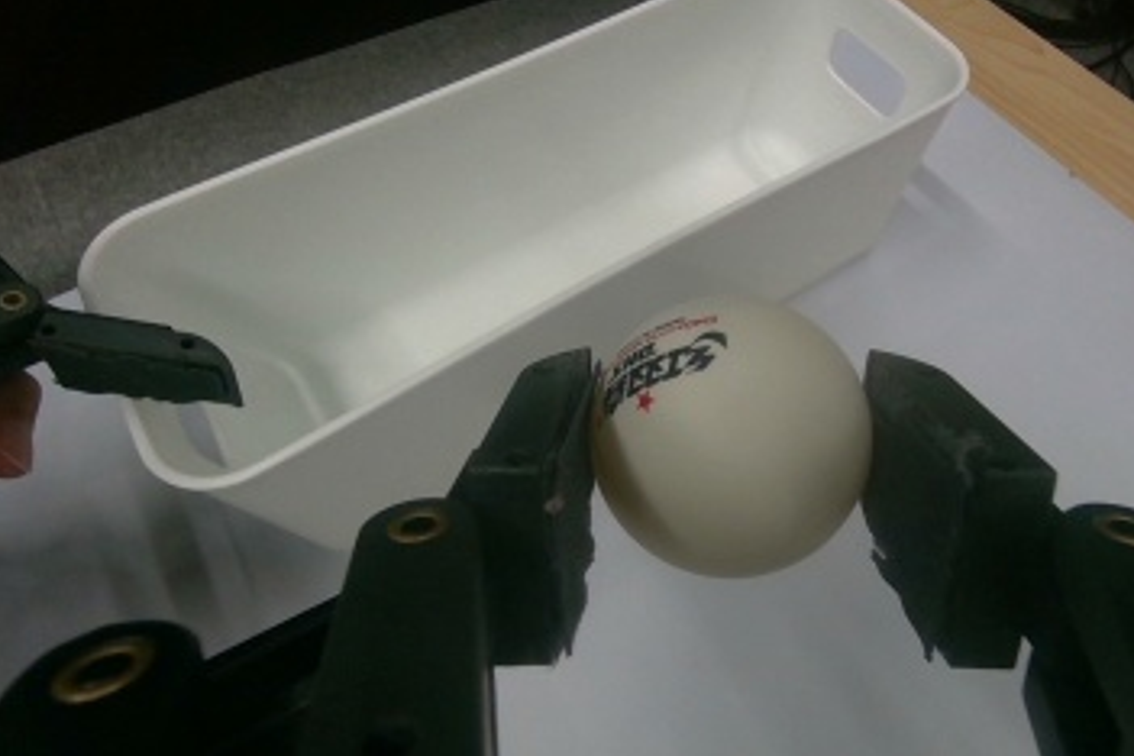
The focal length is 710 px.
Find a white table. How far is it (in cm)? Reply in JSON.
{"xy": [1106, 308], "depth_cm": 31.1}
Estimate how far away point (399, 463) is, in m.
0.209
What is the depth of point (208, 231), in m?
0.217
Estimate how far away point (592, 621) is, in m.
0.245
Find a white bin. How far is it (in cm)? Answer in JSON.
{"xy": [460, 192], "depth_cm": 26.8}
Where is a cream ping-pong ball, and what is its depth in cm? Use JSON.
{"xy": [728, 431], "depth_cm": 7.6}
